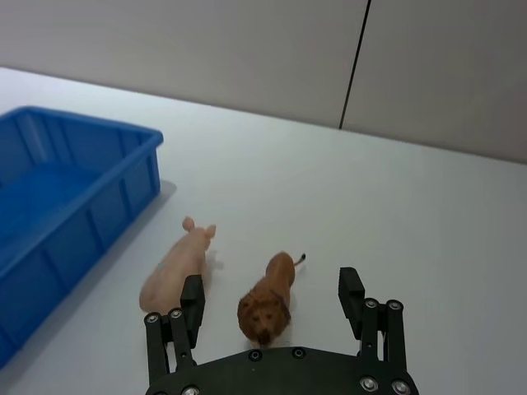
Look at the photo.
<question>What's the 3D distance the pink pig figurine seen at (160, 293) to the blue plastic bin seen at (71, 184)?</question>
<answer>230 millimeters.</answer>
